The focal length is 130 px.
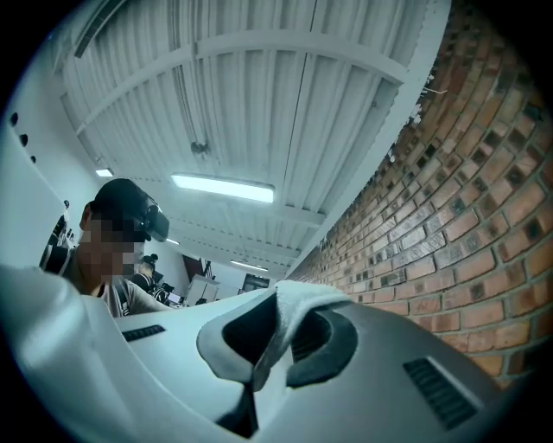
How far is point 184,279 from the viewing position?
19.993 feet

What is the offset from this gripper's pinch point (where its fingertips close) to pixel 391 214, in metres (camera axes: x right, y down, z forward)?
(0.538, -0.097, 0.393)

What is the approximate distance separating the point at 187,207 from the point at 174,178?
63.76 inches

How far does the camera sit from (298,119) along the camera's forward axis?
2.982ft

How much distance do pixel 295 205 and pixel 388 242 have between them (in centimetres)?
139.8

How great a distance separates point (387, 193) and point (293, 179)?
104.5cm

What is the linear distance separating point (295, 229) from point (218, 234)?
6.826 feet

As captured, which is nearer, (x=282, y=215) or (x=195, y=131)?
(x=195, y=131)

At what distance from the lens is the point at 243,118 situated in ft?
3.18

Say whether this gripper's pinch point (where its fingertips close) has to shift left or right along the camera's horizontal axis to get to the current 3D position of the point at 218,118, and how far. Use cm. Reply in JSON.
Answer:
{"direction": "left", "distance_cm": 57.2}

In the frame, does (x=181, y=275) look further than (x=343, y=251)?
Yes

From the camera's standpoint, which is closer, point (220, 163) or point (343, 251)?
point (343, 251)

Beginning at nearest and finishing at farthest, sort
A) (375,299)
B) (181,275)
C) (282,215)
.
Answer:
(375,299), (282,215), (181,275)

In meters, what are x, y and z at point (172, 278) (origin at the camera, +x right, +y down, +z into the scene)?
(-5.348, 2.745, 5.175)

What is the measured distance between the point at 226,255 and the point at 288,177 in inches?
153.53

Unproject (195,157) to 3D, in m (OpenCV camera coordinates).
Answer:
(-1.069, -0.841, 1.403)

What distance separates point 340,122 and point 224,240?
129.56 inches

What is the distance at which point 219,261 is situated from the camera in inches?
170.35

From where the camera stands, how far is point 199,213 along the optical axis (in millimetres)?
2600

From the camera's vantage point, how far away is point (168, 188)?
80.38 inches

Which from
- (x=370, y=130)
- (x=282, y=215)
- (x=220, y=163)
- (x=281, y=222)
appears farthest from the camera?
(x=281, y=222)

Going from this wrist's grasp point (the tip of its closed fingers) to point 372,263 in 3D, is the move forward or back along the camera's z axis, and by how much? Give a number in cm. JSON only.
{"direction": "forward", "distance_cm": 45.7}

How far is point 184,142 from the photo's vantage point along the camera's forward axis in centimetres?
121.6

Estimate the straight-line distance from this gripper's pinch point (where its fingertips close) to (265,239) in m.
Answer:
2.87

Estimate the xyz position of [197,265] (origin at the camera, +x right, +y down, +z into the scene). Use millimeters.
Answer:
(-4439, 2273, 6243)

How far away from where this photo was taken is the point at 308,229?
7.396 feet

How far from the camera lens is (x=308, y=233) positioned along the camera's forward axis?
7.722ft
